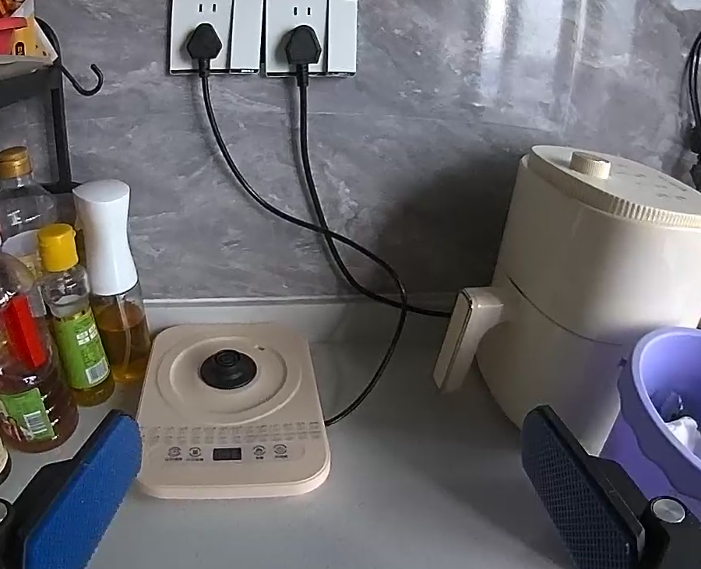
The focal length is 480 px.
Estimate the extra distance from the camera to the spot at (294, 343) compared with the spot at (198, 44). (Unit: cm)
Approximately 13.0 centimetres
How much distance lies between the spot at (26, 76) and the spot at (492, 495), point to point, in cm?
Approximately 52.5 centimetres
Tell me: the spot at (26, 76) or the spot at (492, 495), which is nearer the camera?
The spot at (26, 76)
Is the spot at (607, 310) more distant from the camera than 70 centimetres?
Nope
